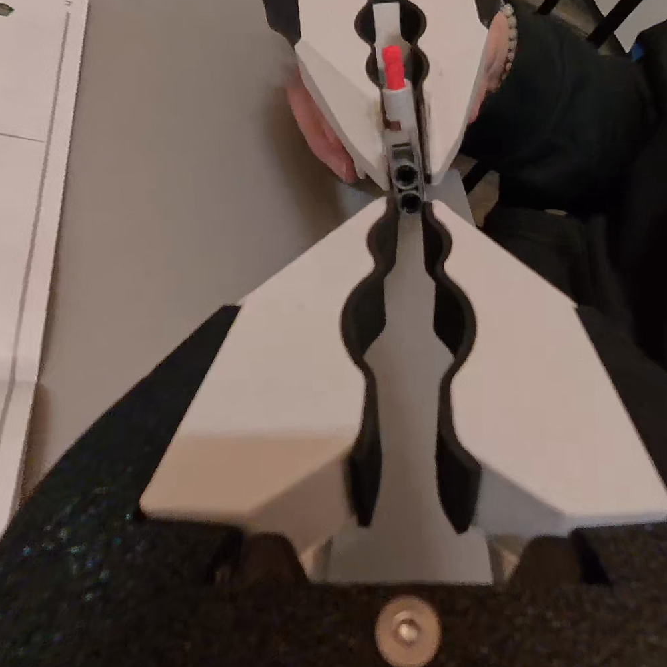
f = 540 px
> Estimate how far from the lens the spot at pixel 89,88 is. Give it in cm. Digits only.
24.0
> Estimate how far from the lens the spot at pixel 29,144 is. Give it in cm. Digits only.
21.6
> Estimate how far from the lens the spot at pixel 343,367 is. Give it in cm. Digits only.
8.6
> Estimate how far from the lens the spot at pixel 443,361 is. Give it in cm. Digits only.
25.2
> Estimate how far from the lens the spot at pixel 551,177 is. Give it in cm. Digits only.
34.3
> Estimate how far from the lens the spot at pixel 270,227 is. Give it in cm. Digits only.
24.6
